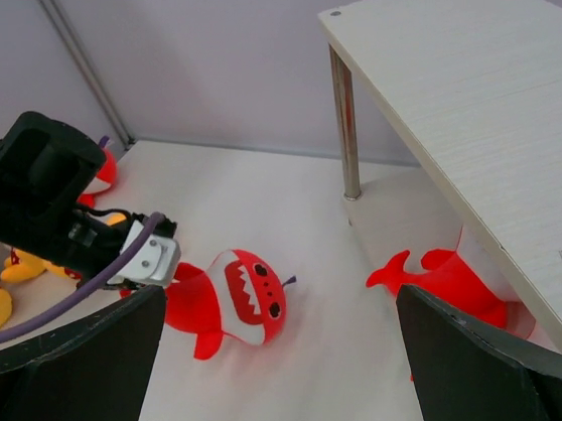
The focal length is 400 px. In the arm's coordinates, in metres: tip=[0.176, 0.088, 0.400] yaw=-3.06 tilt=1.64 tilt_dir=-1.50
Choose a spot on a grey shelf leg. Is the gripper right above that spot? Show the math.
Grey shelf leg: at (342, 83)
Going straight down, the gripper lands: below the picture
Offset right in the picture ≈ 0.054 m
Offset up in the picture ≈ 0.407 m
Picture right, in the arm's axes = (cos(yaw), sin(yaw)) = (cos(-3.06), sin(-3.06)) = (-0.997, -0.082)
Picture up, in the arm's axes = (-sin(yaw), cos(yaw)) = (0.082, -0.997)
Move = offset right · picture right + offset up · picture up = 0.054 · (-0.997, -0.082) + 0.407 · (0.082, -0.997) = (-0.020, -0.410) m
New position = tip + move = (0.176, 0.088) + (-0.020, -0.410) = (0.156, -0.322) m
Distance to move = √((-0.020)² + (-0.410)²) = 0.410 m
Lined up (within 0.02 m)? 0.410 ≥ 0.02, so no
